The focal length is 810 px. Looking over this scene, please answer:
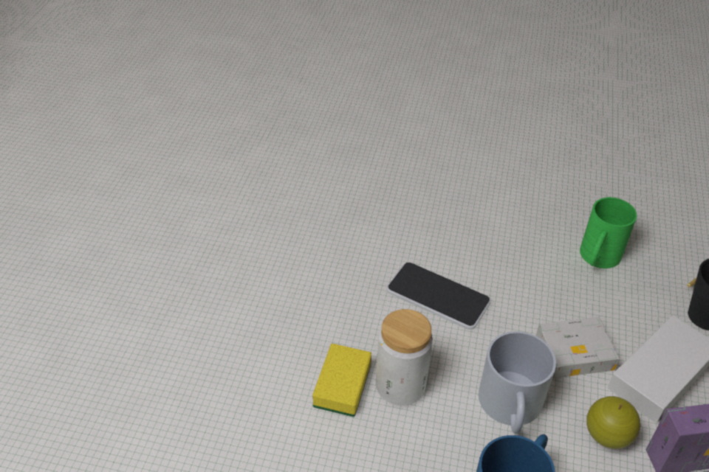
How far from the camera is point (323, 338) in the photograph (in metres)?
1.188

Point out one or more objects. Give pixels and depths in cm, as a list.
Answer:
- box (579,346): 115.1 cm

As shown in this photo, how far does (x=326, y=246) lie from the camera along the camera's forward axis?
4.337 feet

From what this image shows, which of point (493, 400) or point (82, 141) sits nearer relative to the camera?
point (493, 400)

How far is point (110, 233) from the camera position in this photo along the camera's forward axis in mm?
1333

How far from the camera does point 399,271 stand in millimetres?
1276

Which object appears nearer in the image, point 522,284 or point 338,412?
point 338,412

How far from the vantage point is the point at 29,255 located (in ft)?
4.243

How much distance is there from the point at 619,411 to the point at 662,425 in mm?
53

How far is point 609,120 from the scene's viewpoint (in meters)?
1.584

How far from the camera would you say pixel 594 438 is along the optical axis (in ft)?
3.462

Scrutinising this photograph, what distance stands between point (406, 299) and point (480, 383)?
0.189m

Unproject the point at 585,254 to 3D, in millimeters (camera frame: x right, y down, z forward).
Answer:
(371, 30, 1306)

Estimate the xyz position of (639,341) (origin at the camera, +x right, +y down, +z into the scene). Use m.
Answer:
(0.419, 0.156, 1.196)

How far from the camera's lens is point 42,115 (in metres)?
1.556

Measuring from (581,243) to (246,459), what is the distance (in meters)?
0.641

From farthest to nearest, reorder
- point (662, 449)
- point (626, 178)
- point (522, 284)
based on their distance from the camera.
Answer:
point (626, 178), point (522, 284), point (662, 449)

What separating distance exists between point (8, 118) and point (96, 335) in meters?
0.590
